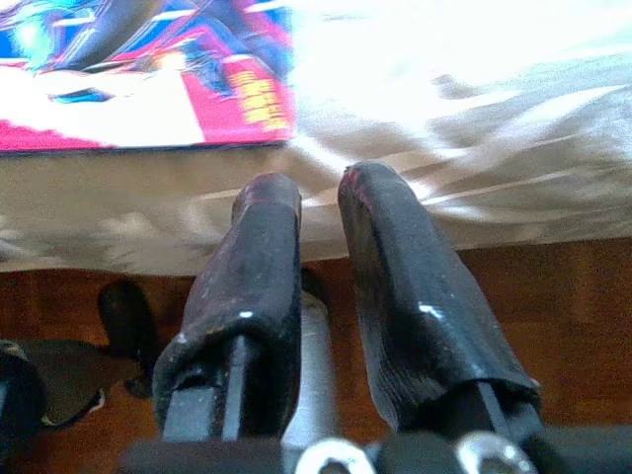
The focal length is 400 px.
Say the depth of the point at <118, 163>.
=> 238 mm
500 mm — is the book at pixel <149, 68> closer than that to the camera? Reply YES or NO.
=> YES
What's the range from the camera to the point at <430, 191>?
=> 263 mm
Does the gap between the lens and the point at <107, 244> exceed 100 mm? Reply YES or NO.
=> YES
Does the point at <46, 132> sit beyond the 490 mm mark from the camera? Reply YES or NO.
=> NO
